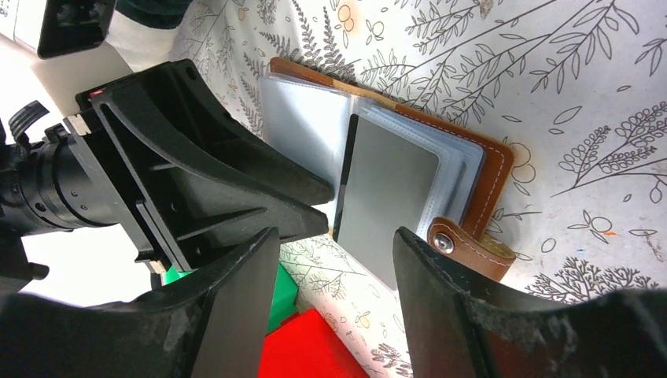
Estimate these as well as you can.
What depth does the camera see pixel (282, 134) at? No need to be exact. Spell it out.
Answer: twenty-one centimetres
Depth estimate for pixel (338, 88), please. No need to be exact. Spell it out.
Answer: eighteen centimetres
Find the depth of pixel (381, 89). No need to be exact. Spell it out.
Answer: seventeen centimetres
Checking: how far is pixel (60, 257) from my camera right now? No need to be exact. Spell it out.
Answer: seventy centimetres
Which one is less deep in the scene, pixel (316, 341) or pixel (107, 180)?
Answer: pixel (107, 180)
